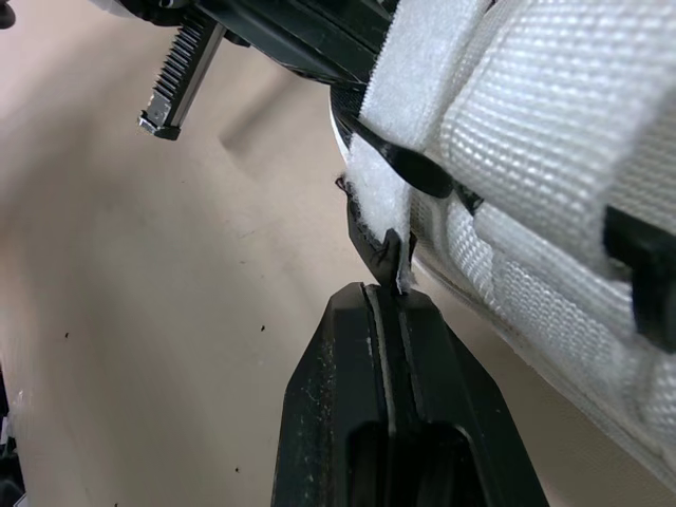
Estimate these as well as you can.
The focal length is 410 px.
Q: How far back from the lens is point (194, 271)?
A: The camera is 16.8cm from point (194, 271).
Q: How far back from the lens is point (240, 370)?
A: The camera is 14.4cm from point (240, 370).
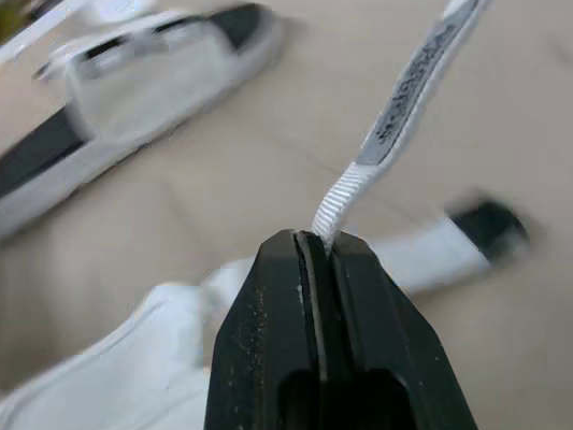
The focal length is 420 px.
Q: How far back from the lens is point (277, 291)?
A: The camera is 6.7cm from point (277, 291).
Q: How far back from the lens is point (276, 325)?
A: The camera is 6.2cm from point (276, 325).
